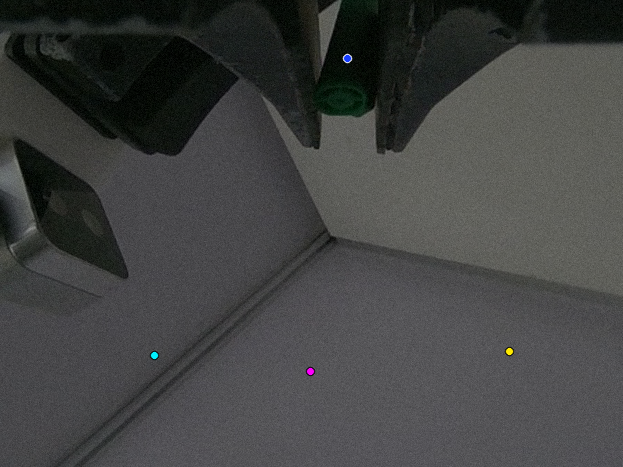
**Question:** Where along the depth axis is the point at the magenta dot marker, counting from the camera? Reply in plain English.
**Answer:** About 30.3 in from the camera.

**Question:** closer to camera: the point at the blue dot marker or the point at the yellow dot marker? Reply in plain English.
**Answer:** It looks like the point at the blue dot marker is nearer.

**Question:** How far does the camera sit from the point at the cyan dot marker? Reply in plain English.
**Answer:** It's about 34.1 in away.

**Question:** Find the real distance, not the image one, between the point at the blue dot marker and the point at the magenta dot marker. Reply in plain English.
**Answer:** 27.2 in

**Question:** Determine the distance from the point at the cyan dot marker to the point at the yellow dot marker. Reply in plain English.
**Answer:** About 20.9 in.

